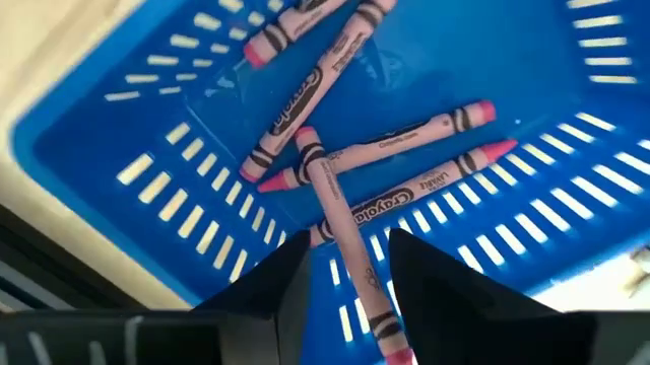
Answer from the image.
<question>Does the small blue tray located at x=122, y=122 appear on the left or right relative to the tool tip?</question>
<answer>left</answer>
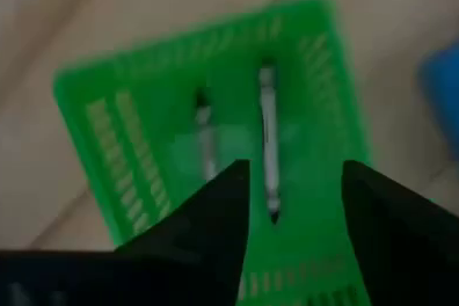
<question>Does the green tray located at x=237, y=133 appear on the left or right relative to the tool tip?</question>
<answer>left</answer>
